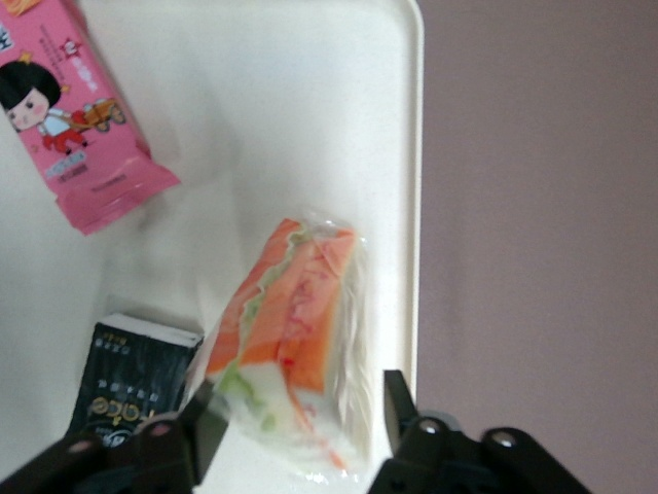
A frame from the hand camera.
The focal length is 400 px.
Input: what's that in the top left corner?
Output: it's a pink packet with a cartoon kid with black hair on it.
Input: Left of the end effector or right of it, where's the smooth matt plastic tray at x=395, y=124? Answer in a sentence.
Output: Relative to the gripper, the smooth matt plastic tray at x=395, y=124 is on the right.
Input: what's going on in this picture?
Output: a black gripper is reaching over a white tray that holds a pink snack packet, a small black packet and what looks like a sandwich in clear wrap.
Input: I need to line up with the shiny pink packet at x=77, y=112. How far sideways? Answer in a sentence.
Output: With respect to the gripper tips, the lateral displacement of the shiny pink packet at x=77, y=112 is 11.1 centimeters left.
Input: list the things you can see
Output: pink packet, black packet, wrapped sandwich, white tray, gripper fingers
